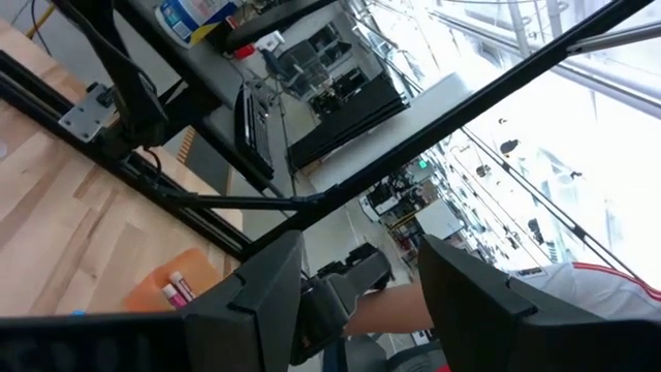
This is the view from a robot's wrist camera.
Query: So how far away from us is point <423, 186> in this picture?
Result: ~16.9 feet
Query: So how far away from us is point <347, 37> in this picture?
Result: ~15.6 feet
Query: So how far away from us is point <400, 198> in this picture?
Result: ~17.4 feet
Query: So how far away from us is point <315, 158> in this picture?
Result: ~13.9 feet
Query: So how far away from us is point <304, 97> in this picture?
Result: ~16.5 feet
